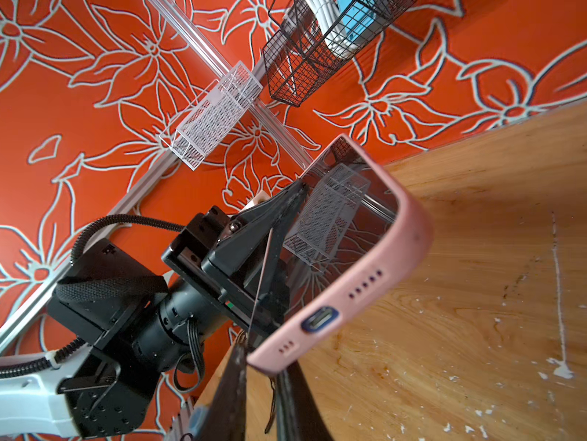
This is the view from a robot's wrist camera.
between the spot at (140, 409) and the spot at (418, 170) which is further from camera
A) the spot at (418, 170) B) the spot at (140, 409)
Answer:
A
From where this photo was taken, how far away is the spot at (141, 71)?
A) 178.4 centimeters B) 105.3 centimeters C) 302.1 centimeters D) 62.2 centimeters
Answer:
D
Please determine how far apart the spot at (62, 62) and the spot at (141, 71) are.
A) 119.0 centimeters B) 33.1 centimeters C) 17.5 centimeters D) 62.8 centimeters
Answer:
C
